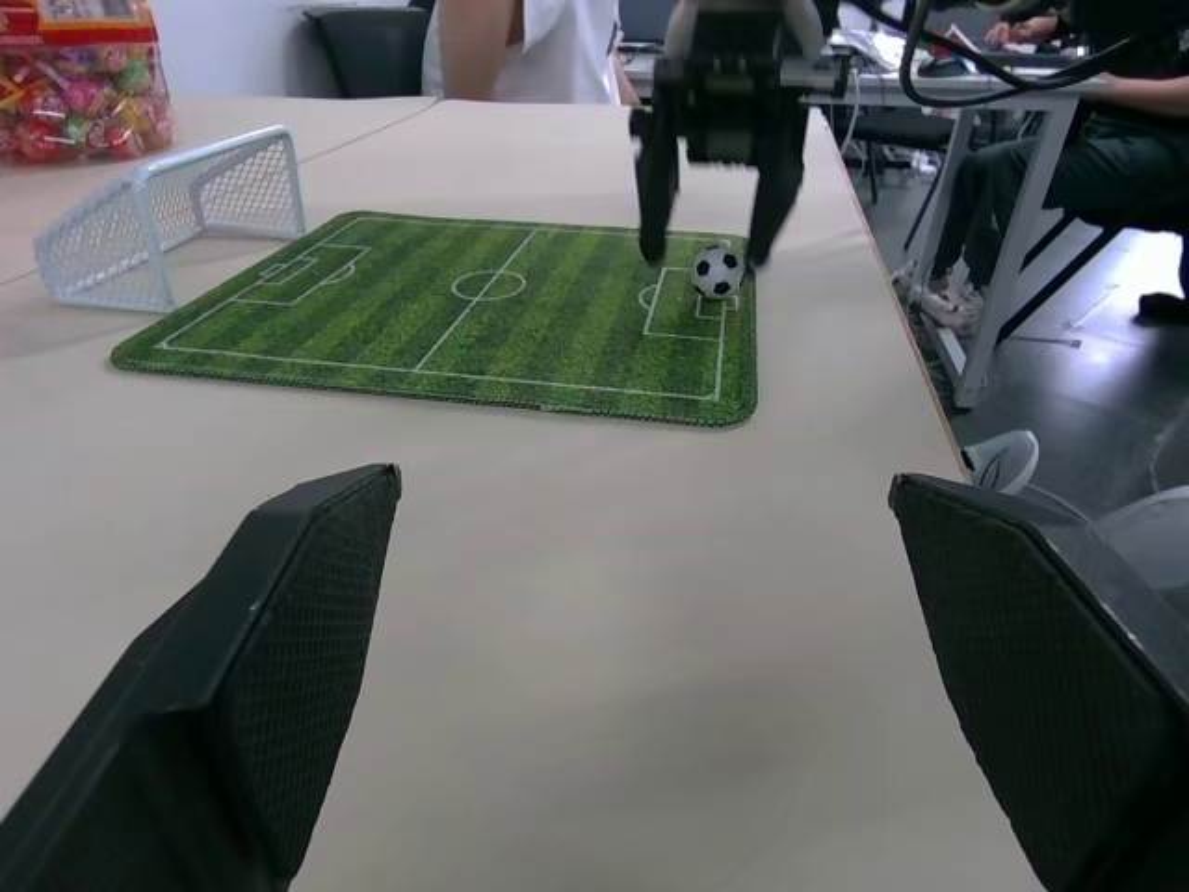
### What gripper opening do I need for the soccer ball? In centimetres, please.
2.2

